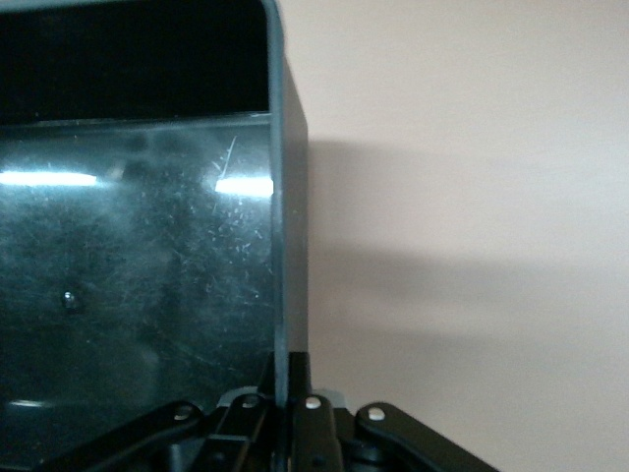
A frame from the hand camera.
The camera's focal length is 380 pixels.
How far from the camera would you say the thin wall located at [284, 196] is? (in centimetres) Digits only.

12.0

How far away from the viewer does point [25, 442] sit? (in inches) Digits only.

9.5

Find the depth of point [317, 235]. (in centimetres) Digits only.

27.4

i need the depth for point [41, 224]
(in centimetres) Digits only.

23.5

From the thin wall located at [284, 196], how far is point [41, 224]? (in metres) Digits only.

0.198

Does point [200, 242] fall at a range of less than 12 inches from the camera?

Yes.

